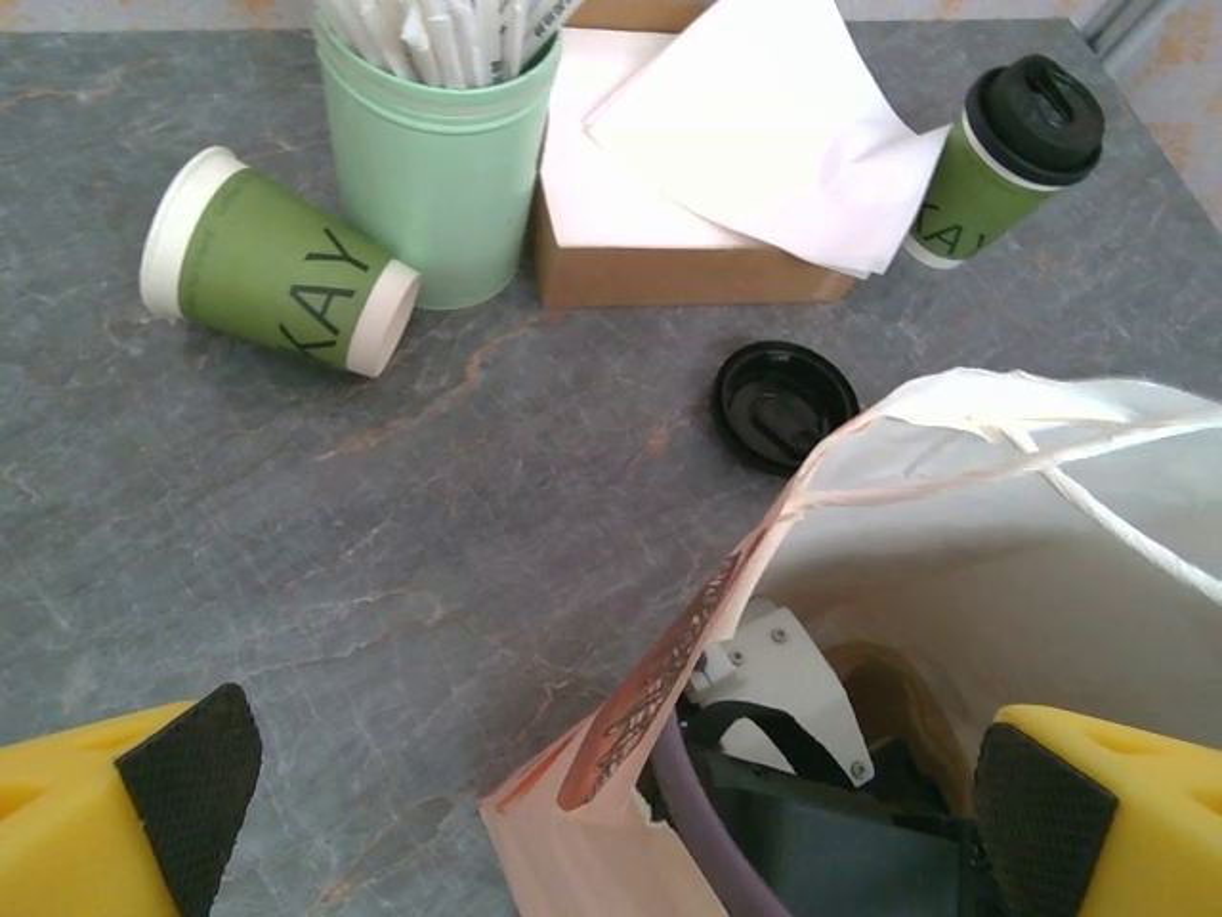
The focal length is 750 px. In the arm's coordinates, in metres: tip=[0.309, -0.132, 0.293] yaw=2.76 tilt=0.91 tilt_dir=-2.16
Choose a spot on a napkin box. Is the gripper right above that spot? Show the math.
Napkin box: pixel (579, 276)
Going straight down, the gripper lands at: (460, 789)
Gap right in the image ≈ 0.044 m
Gap up in the image ≈ 0.271 m
Image right, in the arm's axes = (cos(yaw), sin(yaw)) = (cos(2.76), sin(2.76)) = (-0.928, 0.372)
Image up, in the arm's axes = (-sin(yaw), cos(yaw)) = (-0.372, -0.928)
Move = gap right × image right + gap up × image up = 0.044 × (-0.928, 0.372) + 0.271 × (-0.372, -0.928) = (-0.142, -0.235) m
New position = tip + move = (0.309, -0.132) + (-0.142, -0.235) = (0.167, -0.367) m
Length of the move = √((-0.142)² + (-0.235)²) = 0.275 m
Lined up (within 0.02 m)? 0.275 ≥ 0.02, so no
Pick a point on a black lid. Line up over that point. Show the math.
Black lid: pixel (778, 396)
Going straight down, the gripper lands at: (460, 789)
Gap right in the image ≈ 0.175 m
Gap up in the image ≈ 0.222 m
Image right, in the arm's axes = (cos(yaw), sin(yaw)) = (cos(2.76), sin(2.76)) = (-0.928, 0.372)
Image up, in the arm's axes = (-sin(yaw), cos(yaw)) = (-0.372, -0.928)
Move = gap right × image right + gap up × image up = 0.175 × (-0.928, 0.372) + 0.222 × (-0.372, -0.928) = (-0.245, -0.141) m
New position = tip + move = (0.309, -0.132) + (-0.245, -0.141) = (0.064, -0.273) m
Length of the move = √((-0.245)² + (-0.141)²) = 0.283 m
Lined up before the move (within 0.02 m)? 0.283 ≥ 0.02, so no
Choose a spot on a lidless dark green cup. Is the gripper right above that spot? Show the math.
Lidless dark green cup: pixel (249, 262)
Going straight down, the gripper lands at: (460, 789)
Gap right in the image ≈ -0.119 m
Gap up in the image ≈ 0.222 m
Image right, in the arm's axes = (cos(yaw), sin(yaw)) = (cos(2.76), sin(2.76)) = (-0.928, 0.372)
Image up, in the arm's axes = (-sin(yaw), cos(yaw)) = (-0.372, -0.928)
Move = gap right × image right + gap up × image up = -0.119 × (-0.928, 0.372) + 0.222 × (-0.372, -0.928) = (0.028, -0.250) m
New position = tip + move = (0.309, -0.132) + (0.028, -0.250) = (0.337, -0.382) m
Length of the move = √(0.028² + (-0.250)²) = 0.252 m
Lined up (within 0.02 m)? 0.252 ≥ 0.02, so no
